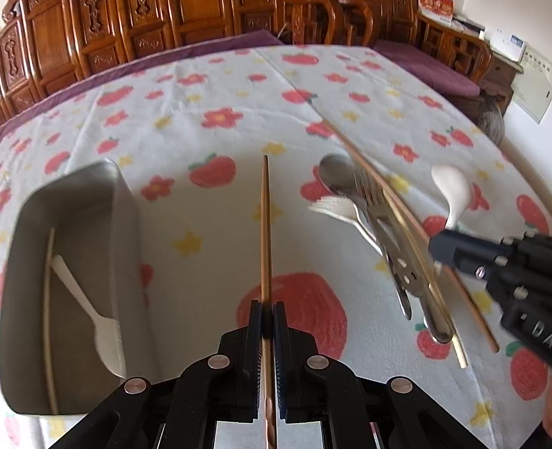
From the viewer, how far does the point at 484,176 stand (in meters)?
0.29

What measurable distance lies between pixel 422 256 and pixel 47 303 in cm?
33.9

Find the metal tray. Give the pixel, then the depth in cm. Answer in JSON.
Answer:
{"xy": [124, 207], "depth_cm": 19.6}

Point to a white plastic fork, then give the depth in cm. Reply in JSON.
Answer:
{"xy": [93, 317], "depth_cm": 16.9}

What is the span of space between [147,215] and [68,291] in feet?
0.35

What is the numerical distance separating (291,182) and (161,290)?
15.5 cm

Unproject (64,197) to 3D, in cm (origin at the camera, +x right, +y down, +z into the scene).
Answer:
(-21.3, -3.1, 21.0)

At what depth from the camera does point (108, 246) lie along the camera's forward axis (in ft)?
0.70

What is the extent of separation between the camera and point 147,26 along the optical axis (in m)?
0.82

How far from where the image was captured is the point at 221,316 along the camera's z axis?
0.597 feet

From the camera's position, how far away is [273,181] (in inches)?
10.36

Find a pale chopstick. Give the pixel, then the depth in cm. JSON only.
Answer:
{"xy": [47, 316], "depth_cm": 16.4}

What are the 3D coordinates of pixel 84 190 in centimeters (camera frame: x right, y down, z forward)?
(-18.9, -3.7, 21.6)

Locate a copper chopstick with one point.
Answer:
(265, 225)

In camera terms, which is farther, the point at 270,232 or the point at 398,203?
the point at 398,203

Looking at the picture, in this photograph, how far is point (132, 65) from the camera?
0.84 metres

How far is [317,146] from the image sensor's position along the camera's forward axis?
0.30 metres

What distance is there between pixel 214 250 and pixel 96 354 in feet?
0.43

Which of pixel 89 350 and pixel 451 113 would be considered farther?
pixel 451 113

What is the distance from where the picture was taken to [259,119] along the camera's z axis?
33.2 centimetres

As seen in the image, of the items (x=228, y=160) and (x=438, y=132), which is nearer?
(x=228, y=160)
